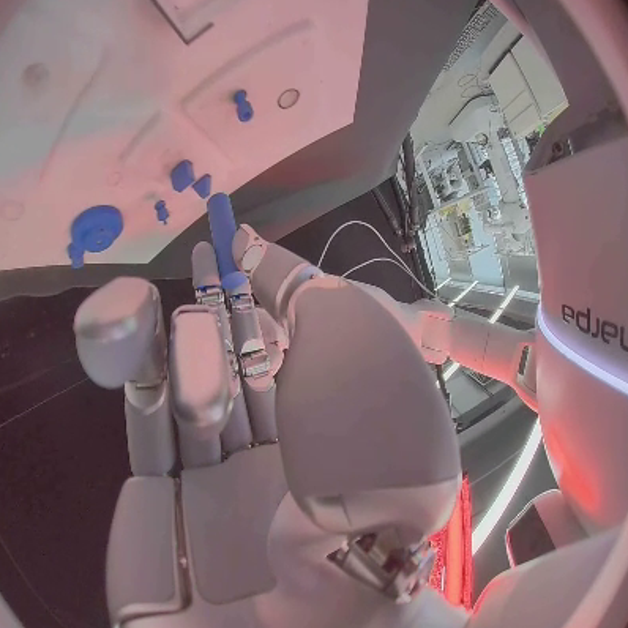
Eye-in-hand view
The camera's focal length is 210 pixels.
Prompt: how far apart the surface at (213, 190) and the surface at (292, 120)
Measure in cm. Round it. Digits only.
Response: 13

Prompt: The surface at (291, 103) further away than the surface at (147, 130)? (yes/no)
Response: yes

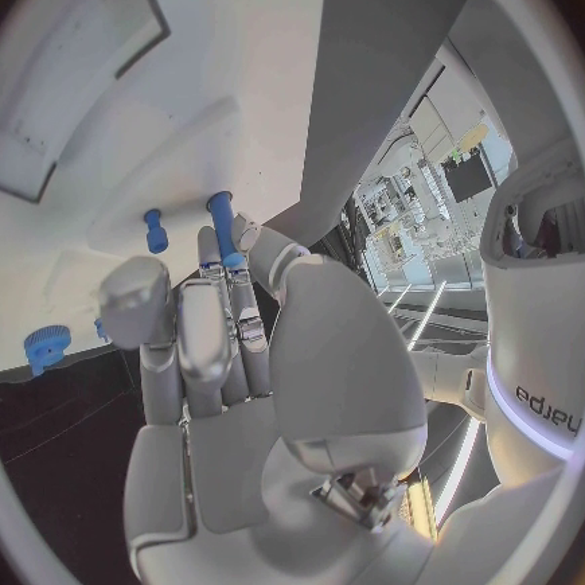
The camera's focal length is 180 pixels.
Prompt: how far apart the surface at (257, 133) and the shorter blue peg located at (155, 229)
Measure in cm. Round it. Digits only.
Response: 8

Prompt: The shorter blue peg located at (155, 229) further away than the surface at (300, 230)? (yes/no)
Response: no

